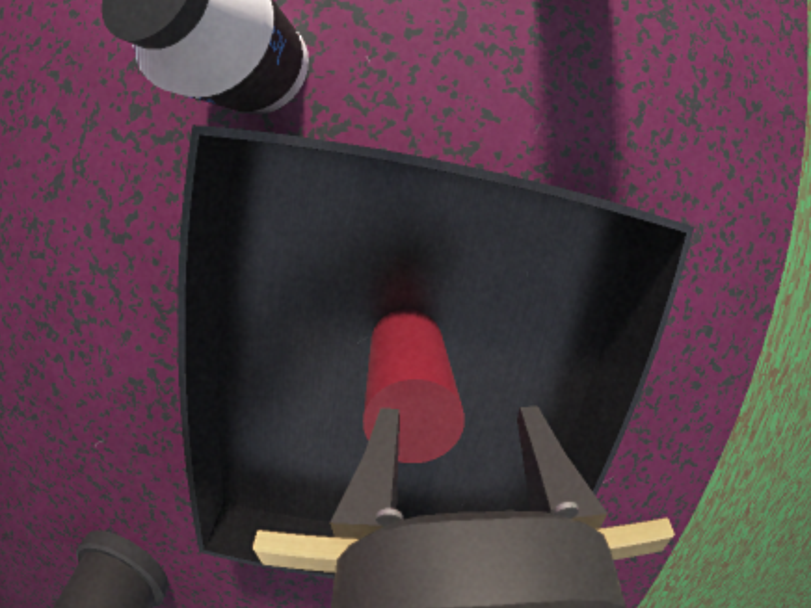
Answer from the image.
left/right + up/down from the tool axis to the bin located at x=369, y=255
Reply in plain English. -> Lining the jaws up with the bin requires a translation of 1.5 inches to the left and 0.0 inches up.
Sideways distance, fingertips to the cylinder? Reply in plain English. -> With respect to the gripper tips, the lateral displacement of the cylinder is 0.6 inches to the left.
How far does the bottle located at x=205, y=28 sit from the gripper fingertips? Reply in plain English. -> From the fingertips, the distance to the bottle located at x=205, y=28 comes to 5.5 inches.
I want to touch the surface at x=361, y=212. How should I move, in my own frame? Reply in plain English. -> The gripper-frame move from the fingertips to the surface at x=361, y=212 is 1.7 inches to the left, 0.9 inches up and 4.6 inches forward.
